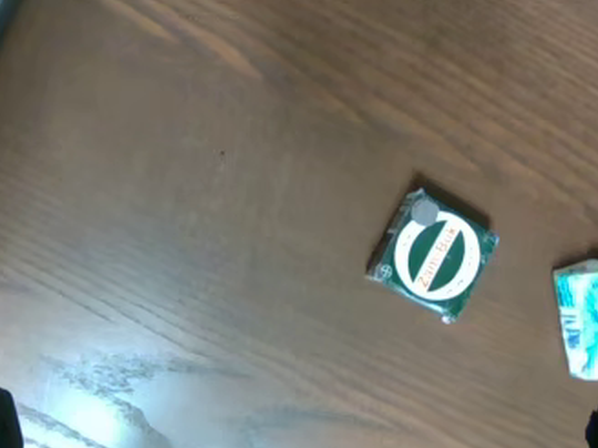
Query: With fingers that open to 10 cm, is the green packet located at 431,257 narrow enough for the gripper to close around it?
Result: Yes.
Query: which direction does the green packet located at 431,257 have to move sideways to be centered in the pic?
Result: left
